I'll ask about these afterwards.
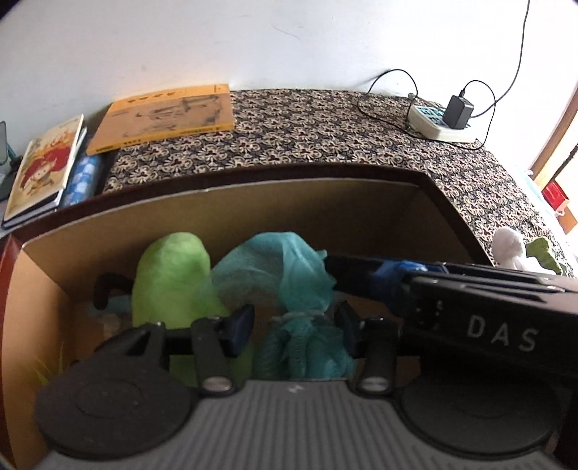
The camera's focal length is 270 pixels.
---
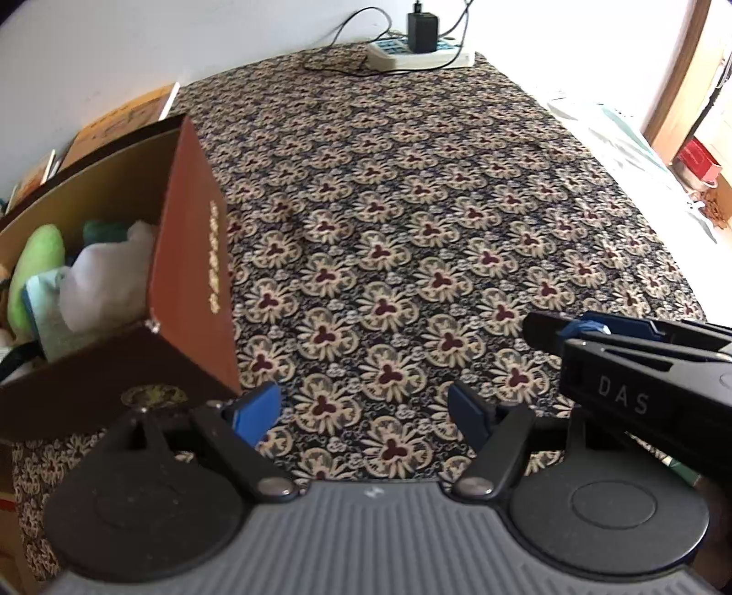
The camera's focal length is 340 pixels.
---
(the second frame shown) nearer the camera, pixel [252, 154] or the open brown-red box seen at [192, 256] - the open brown-red box seen at [192, 256]
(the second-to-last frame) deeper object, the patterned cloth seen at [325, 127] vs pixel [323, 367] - the patterned cloth seen at [325, 127]
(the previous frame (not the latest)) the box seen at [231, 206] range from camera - 17 cm
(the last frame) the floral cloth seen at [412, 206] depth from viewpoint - 30 cm
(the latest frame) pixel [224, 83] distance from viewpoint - 47 cm
